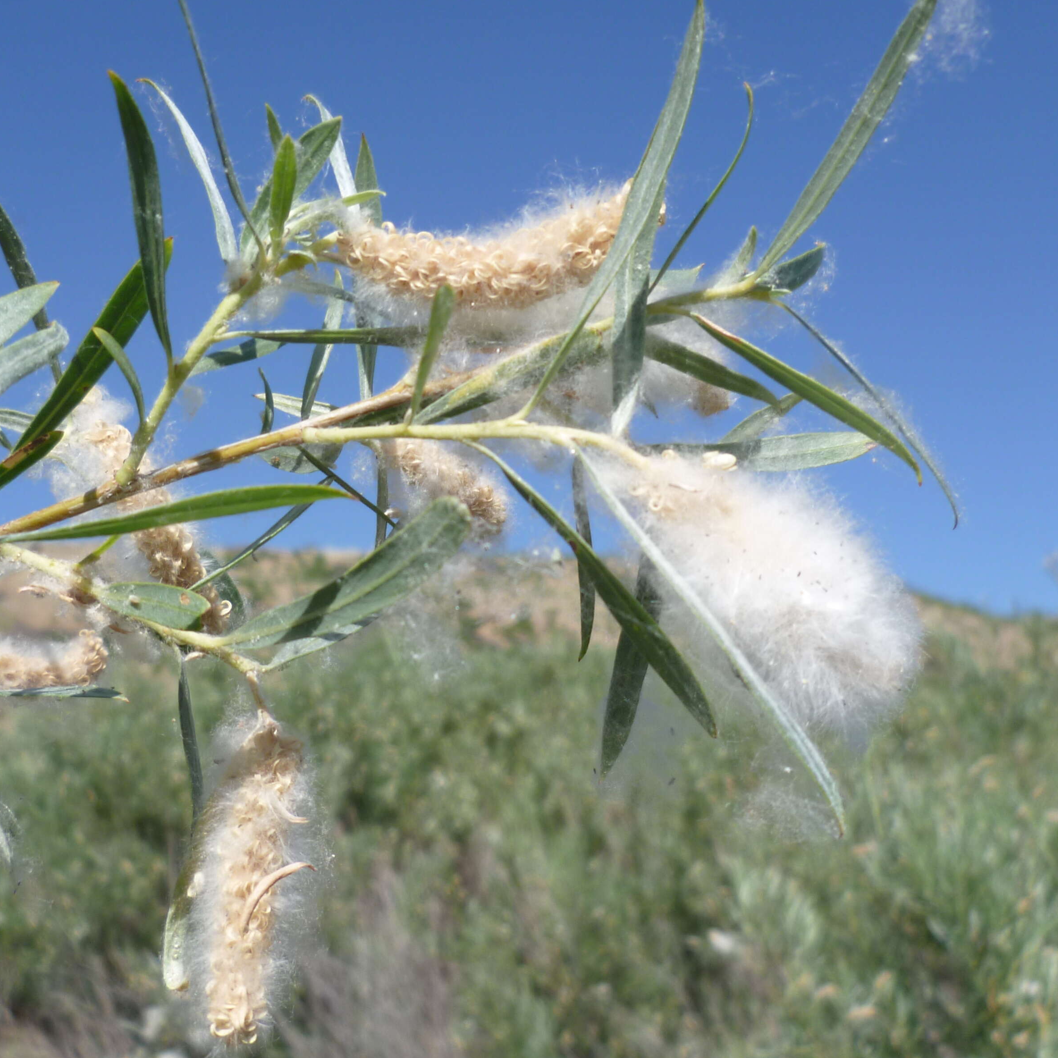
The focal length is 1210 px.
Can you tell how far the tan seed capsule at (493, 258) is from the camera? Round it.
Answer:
Approximately 17 centimeters.
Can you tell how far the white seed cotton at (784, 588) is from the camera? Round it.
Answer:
Approximately 16 centimeters.
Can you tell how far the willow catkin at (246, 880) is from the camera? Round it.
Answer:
Approximately 17 centimeters.
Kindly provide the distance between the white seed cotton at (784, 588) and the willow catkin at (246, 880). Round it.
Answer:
approx 9 centimeters
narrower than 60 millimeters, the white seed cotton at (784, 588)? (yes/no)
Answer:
Yes.
